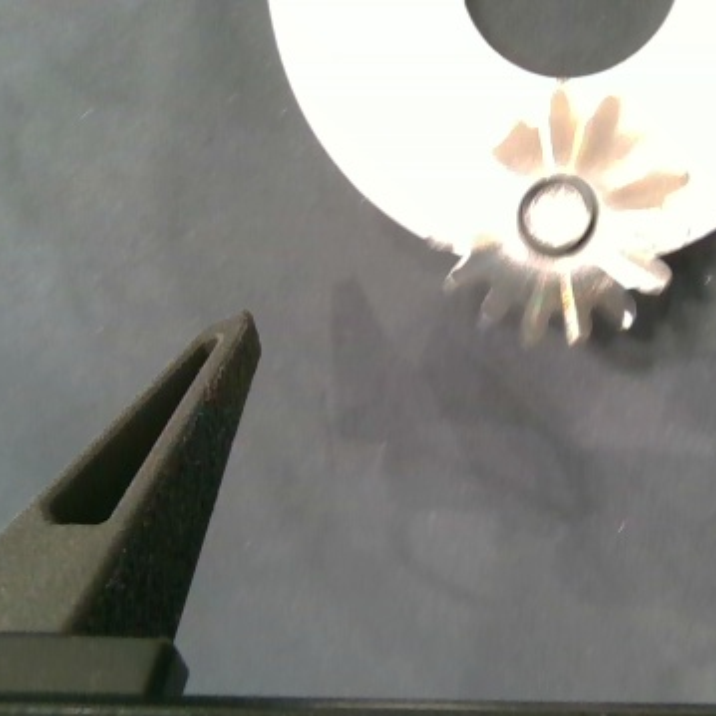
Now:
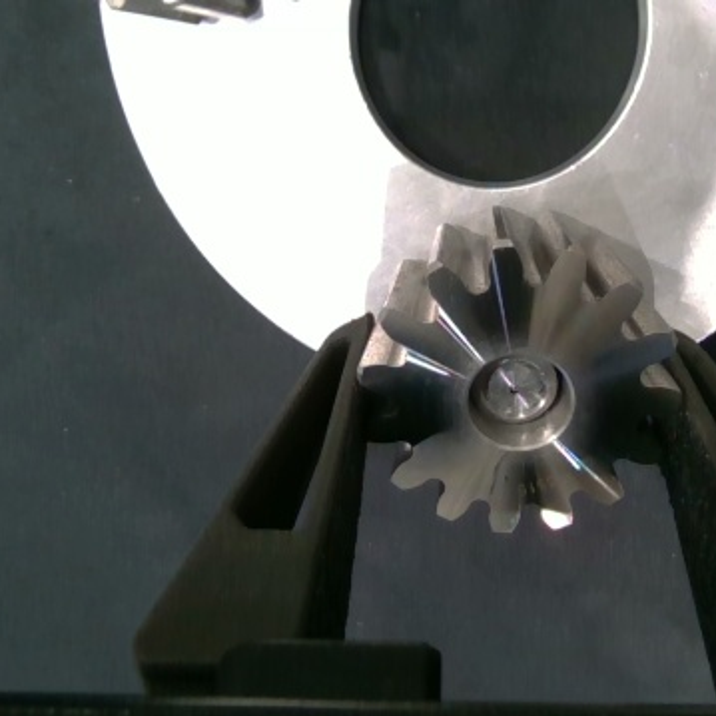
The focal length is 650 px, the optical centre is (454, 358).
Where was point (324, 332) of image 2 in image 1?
[422, 216]
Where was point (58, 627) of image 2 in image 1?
hidden
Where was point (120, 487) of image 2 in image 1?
hidden
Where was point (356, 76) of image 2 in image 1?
out of view
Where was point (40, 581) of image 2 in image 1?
hidden
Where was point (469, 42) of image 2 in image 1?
out of view
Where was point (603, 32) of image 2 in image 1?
out of view
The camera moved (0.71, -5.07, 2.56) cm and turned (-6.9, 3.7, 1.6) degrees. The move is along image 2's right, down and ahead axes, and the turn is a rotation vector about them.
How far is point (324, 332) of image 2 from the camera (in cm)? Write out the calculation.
In image 1: (422, 216)
Lens distortion: small
Without the rotation = (422, 216) rotated by (6.9, -3.7, -1.6) degrees = (373, 132)
Disparity in y = 132 - 332 = -200 px
Pixels from centre = 132 - 358 = -226 px
Depth = (focal length * move down - pixels from centre * move ahead) / disparity = (650 * (-5.07) - (-226) * 2.56) / (-200) = (-3295.5 - (-578.56)) / (-200) = -2716.94 / (-200) = 13.6 cm
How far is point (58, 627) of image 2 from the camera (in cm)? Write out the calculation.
In image 1: hidden, so can't triangulate
Depth: about 18.4 cm
